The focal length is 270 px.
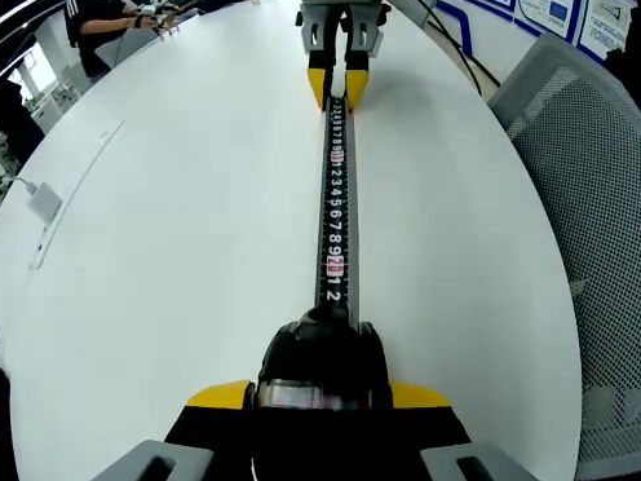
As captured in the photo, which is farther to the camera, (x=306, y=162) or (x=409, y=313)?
(x=306, y=162)

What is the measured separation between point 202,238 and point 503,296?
24.2 cm

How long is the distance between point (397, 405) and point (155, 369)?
0.554ft

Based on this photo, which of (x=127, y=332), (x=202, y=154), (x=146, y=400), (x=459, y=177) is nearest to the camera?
(x=146, y=400)

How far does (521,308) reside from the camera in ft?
0.531

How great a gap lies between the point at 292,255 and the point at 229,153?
0.144m

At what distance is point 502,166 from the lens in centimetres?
23.3

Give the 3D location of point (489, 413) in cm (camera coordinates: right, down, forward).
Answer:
(11.3, 11.3, 12.9)

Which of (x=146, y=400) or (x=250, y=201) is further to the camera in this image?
(x=250, y=201)

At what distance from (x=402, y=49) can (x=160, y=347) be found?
56.0 centimetres

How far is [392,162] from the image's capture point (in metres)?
0.240

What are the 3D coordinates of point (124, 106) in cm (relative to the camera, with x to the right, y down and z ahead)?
(-41.4, -29.3, 41.9)

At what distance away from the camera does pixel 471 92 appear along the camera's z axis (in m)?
0.310

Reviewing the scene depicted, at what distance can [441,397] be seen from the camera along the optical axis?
0.084 m

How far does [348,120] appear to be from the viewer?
0.871ft

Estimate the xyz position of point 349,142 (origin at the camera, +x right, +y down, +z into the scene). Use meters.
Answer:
(0.027, -0.093, 0.247)

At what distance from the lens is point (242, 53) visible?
17.73 inches

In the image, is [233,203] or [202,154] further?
[202,154]

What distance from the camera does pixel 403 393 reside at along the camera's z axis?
8.9 centimetres

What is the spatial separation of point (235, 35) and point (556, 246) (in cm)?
80.4

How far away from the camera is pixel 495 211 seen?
0.206m

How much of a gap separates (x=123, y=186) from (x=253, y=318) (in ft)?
0.809

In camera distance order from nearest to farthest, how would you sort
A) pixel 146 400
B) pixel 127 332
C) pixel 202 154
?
pixel 146 400 → pixel 127 332 → pixel 202 154
